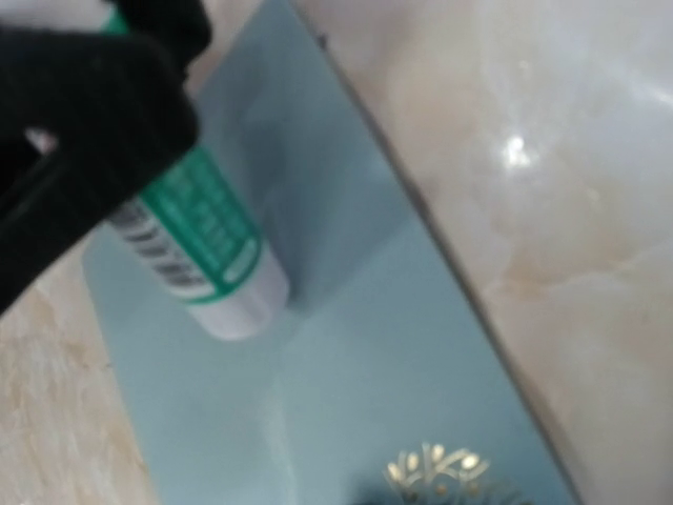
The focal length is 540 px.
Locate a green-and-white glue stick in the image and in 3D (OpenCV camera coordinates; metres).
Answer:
(211, 254), at (-0.019, 0.000, 0.082)

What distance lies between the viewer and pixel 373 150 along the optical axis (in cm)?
9.4

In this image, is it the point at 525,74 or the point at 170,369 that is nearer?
the point at 525,74

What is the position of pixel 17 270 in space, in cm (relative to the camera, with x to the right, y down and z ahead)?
(-4.1, 0.2, 6.4)

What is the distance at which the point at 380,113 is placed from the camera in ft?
0.308

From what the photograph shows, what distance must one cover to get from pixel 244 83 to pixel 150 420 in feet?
0.311

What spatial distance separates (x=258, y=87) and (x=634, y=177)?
0.078 metres

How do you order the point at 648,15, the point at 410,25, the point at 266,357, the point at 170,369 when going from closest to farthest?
the point at 648,15, the point at 410,25, the point at 266,357, the point at 170,369

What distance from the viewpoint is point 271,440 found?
0.112 m

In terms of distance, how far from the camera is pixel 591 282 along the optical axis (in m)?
0.071

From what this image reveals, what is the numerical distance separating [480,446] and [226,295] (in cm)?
4.8

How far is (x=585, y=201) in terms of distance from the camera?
0.072 meters

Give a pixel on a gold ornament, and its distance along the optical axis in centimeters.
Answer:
(436, 465), 8.6 centimeters

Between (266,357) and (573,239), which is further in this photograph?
(266,357)

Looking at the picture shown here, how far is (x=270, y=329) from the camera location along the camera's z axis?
111 millimetres

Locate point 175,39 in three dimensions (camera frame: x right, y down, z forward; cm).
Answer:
(-2.3, -3.2, 7.5)

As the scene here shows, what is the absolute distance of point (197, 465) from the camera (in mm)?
130

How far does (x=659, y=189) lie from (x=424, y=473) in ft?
0.193

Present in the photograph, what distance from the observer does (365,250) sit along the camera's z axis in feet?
0.314
